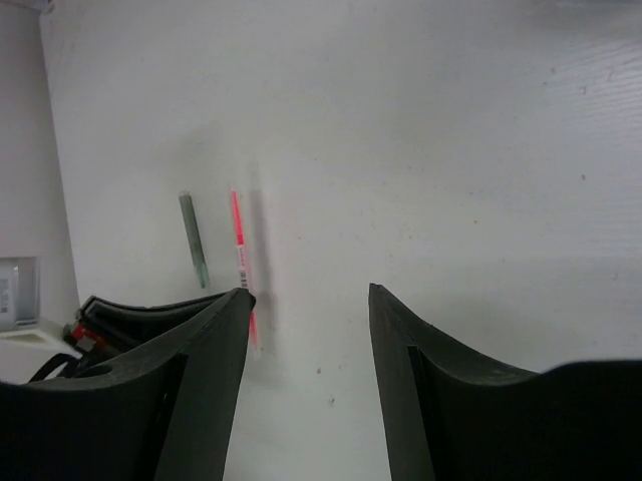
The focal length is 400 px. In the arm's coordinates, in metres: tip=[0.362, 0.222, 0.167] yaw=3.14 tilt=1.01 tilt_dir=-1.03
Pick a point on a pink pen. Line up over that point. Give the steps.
Pink pen: at (242, 253)
Spot straight below the gripper: (452, 260)
Error right in the image: about -0.207 m
Error up in the image: about -0.004 m
Image right, in the arm's axes = (cos(yaw), sin(yaw)) = (cos(3.14), sin(3.14)) = (-1.000, 0.002)
Image up, in the arm's axes = (-sin(yaw), cos(yaw)) = (-0.002, -1.000)
Move = error right * image right + error up * image up = -0.207 * (-1.000, 0.002) + (-0.004) * (-0.002, -1.000) = (0.207, 0.004) m
New position = tip + move = (0.362, 0.222) + (0.207, 0.004) = (0.569, 0.226) m
Distance to move = sqrt(0.207^2 + 0.004^2) = 0.207 m
Lined up before moving (within 0.02 m)? 0.207 >= 0.02, so no
